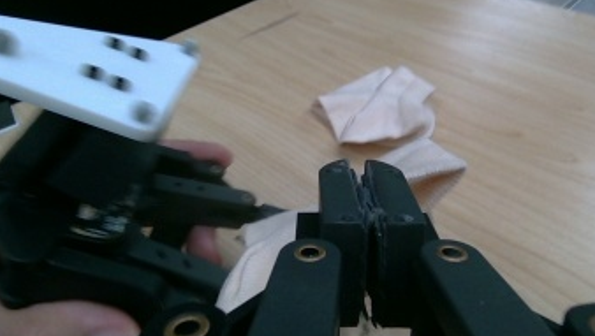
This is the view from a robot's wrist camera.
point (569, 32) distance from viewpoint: 15.3 inches
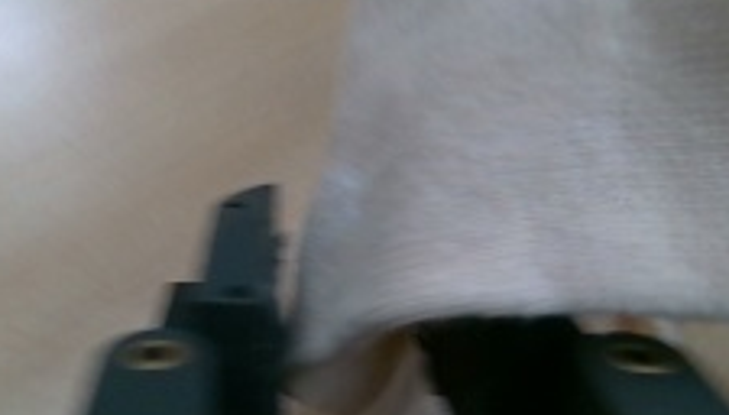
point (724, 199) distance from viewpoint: 3.3 inches
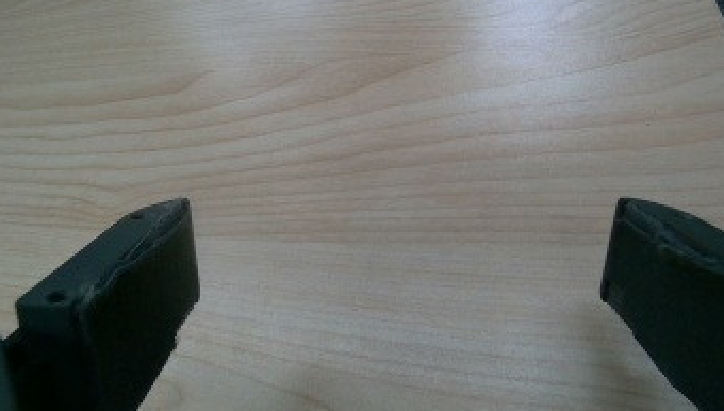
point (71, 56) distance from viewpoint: 9.6 inches
